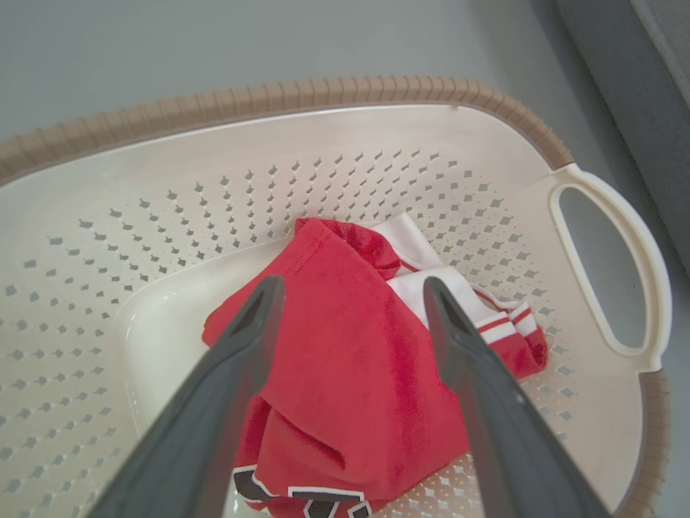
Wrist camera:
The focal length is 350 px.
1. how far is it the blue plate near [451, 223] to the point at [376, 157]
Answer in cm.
I don't see a blue plate.
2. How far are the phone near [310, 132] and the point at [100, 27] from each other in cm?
This photo doesn't show any phone.
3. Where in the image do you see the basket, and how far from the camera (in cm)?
[248, 98], 13.6cm
